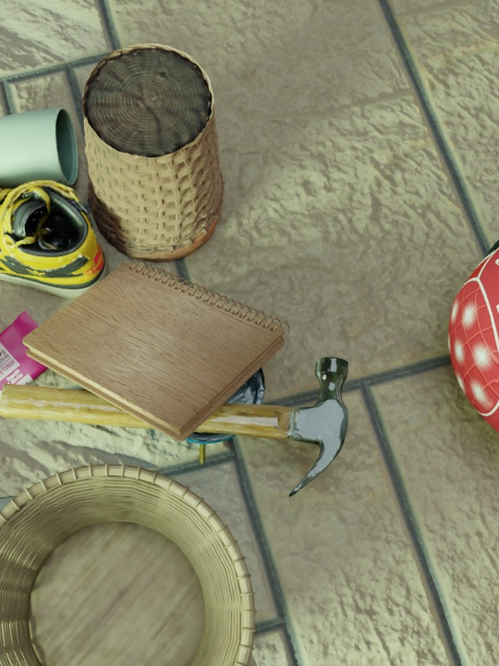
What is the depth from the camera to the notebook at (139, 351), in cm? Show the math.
Edge pixels: (24, 343), (284, 326)
Real size across the view ~ 25.6 cm
Size in pixels = sqrt((284 - 24)**2 + (343 - 326)**2) = 261 px
Focal length ~ 850 px
Depth = focal length * real size / size in pixels = 850 * 25.6 / 261 = 83.4 cm
